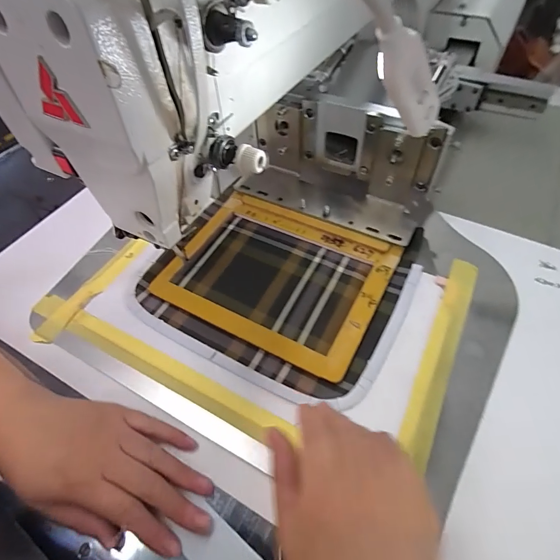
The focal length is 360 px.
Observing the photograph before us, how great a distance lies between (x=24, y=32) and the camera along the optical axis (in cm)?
19.0

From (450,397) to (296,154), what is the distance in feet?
1.025

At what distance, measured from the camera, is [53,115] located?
0.725 feet

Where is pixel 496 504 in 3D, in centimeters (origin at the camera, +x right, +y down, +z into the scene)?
(14.6, 15.2, 24.4)

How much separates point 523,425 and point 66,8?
0.388 m

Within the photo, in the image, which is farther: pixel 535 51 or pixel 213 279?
pixel 535 51

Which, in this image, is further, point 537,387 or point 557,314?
point 557,314

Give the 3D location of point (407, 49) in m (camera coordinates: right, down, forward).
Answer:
(0.066, -0.119, 0.186)

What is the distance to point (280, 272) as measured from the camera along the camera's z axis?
15.08 inches

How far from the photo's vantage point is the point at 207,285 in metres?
0.372

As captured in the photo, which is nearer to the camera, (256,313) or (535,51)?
(256,313)

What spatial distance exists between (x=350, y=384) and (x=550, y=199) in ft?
1.165

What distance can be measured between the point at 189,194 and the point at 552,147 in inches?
20.41

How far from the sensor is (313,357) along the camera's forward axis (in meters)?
0.318

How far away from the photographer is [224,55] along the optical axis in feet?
0.755

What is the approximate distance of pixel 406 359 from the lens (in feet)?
1.043

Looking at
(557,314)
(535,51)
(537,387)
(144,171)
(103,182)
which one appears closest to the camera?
(144,171)

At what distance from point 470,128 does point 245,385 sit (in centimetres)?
49.2

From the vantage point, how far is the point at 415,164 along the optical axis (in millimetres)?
373

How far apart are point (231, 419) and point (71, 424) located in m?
0.117

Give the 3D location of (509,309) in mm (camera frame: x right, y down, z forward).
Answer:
(218, 28, 344)

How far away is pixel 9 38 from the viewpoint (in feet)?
0.655

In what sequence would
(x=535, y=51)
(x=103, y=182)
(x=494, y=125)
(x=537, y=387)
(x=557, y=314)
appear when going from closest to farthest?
(x=103, y=182), (x=537, y=387), (x=557, y=314), (x=494, y=125), (x=535, y=51)
